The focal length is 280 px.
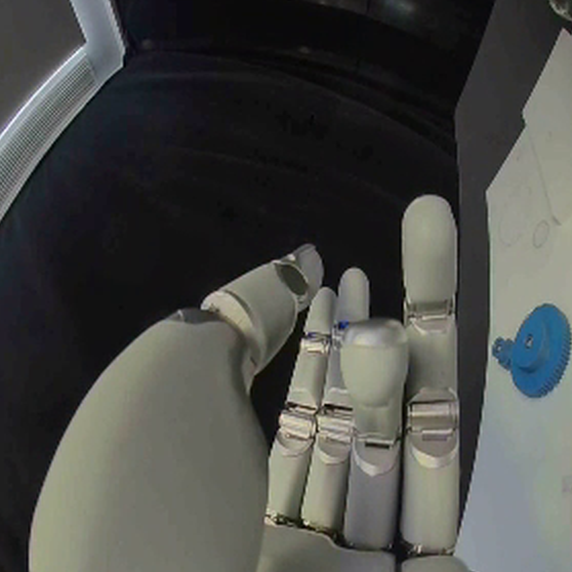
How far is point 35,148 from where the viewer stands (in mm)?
946

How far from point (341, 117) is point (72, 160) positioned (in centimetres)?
99.4

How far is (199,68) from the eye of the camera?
104.2cm

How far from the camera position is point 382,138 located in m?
0.802

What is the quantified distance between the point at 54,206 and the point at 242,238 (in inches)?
29.21

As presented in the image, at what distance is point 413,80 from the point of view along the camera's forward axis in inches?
35.49

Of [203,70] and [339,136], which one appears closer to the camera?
[339,136]

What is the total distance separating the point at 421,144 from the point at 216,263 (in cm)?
68.1

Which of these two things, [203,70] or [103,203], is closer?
[103,203]

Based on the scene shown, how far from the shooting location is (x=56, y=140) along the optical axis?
100.6 cm

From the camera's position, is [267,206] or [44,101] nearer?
[267,206]

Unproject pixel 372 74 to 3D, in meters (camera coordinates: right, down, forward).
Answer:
(0.327, -0.633, 0.943)

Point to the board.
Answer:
(568, 505)

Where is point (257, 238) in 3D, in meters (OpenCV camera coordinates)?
(-0.065, -0.088, 0.647)

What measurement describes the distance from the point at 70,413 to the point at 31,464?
164 mm

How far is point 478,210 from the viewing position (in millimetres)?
400

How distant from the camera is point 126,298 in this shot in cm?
59.9

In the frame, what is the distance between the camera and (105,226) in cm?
70.4
